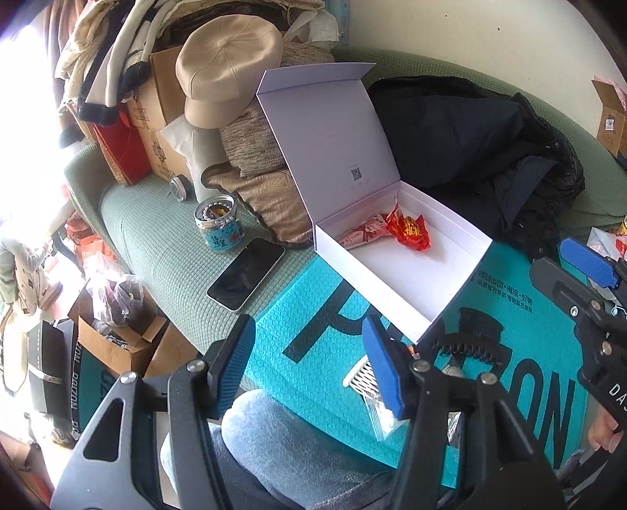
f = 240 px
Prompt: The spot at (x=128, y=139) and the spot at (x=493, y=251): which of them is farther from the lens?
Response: the spot at (x=128, y=139)

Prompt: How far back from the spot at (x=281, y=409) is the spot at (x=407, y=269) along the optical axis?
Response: 142 millimetres

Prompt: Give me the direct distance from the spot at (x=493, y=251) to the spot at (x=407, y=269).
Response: 221 millimetres

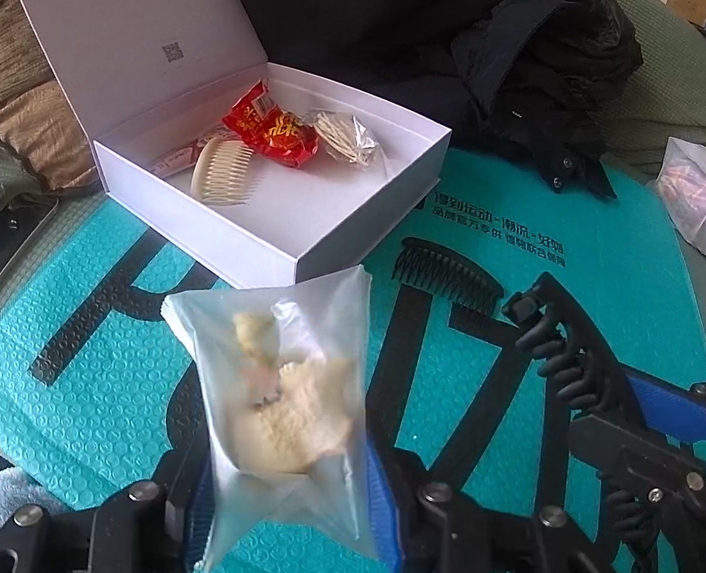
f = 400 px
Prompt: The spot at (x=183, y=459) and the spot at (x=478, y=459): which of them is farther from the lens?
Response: the spot at (x=478, y=459)

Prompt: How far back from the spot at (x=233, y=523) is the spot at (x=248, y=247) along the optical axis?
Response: 134 millimetres

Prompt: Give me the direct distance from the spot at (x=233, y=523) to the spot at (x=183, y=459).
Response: 23 millimetres

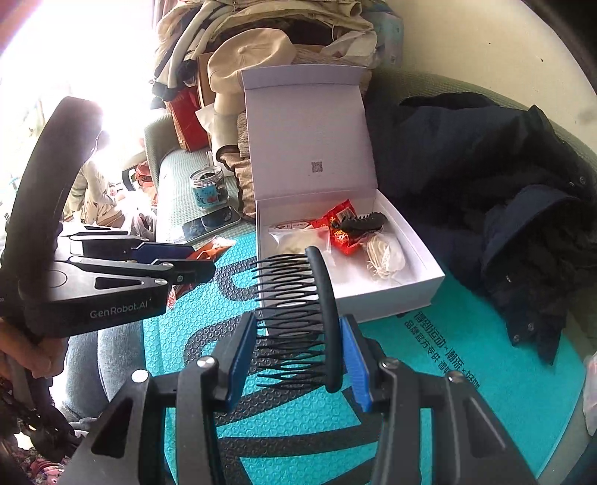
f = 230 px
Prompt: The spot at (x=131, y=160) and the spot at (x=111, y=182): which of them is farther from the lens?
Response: the spot at (x=111, y=182)

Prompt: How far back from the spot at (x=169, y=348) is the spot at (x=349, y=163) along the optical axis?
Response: 142 millimetres

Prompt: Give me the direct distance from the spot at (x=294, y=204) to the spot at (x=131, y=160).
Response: 1199 millimetres

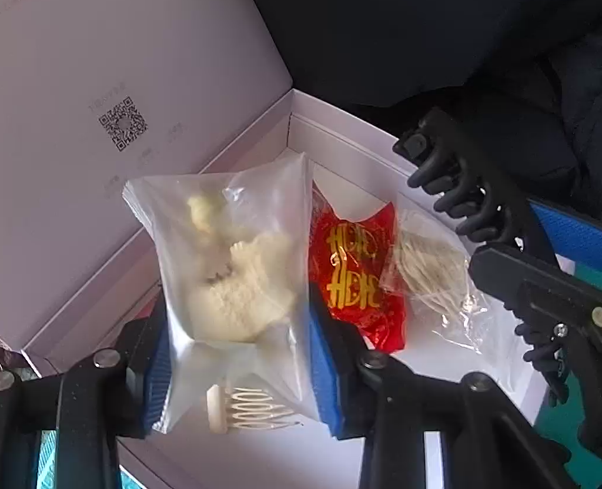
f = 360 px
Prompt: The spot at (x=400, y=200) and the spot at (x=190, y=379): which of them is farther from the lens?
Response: the spot at (x=400, y=200)

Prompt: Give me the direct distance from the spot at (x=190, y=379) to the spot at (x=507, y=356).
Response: 206 millimetres

